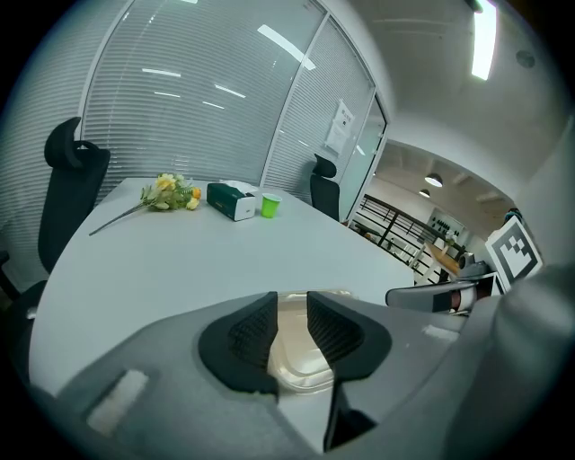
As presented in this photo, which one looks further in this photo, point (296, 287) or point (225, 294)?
point (296, 287)

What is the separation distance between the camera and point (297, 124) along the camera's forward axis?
83.8 cm

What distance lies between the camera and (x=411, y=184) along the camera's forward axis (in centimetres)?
273.9

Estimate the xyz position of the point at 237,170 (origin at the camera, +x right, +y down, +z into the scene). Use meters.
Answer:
(-0.318, -0.356, 0.763)

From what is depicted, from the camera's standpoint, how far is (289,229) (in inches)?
17.87

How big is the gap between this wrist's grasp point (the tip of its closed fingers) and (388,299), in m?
0.11

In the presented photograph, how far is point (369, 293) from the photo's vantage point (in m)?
0.28

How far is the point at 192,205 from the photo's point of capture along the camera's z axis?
34.7cm

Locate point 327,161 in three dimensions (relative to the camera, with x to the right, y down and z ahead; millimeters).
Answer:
(332, -591, 1099)

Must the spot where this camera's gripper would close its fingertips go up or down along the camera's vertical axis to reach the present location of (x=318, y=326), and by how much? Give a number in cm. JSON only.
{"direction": "down", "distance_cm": 1.8}

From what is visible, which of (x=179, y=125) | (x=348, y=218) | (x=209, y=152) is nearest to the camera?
(x=179, y=125)

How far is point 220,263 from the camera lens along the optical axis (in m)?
0.23

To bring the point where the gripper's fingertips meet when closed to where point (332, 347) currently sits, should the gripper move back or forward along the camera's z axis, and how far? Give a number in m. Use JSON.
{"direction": "back", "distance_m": 0.044}

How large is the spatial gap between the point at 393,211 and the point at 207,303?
10.169 ft

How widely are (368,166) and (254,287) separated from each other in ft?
8.50

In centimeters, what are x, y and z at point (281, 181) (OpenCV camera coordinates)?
(-6.2, -36.9, 102.2)

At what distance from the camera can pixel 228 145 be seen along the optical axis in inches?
25.68

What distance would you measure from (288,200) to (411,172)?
3872mm

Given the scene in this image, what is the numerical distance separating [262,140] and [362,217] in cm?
257.3

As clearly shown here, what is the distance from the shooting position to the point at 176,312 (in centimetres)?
12.9

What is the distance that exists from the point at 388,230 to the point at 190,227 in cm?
277.8

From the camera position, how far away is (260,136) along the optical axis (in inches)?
28.79

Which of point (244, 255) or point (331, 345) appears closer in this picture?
point (331, 345)

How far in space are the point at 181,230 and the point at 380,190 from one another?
14.438 ft

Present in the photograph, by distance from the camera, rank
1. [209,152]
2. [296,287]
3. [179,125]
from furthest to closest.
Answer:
[209,152], [179,125], [296,287]

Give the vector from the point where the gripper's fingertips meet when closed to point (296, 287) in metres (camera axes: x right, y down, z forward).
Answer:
(0.004, 0.058, 0.135)

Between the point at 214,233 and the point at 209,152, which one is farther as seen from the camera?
the point at 209,152
